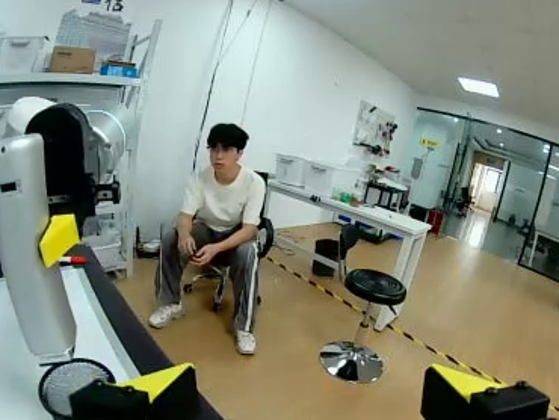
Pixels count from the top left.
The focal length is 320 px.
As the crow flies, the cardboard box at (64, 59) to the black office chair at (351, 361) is 98.8 in.
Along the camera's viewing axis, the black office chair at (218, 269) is 82.6 in out.
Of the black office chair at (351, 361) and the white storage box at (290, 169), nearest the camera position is the black office chair.
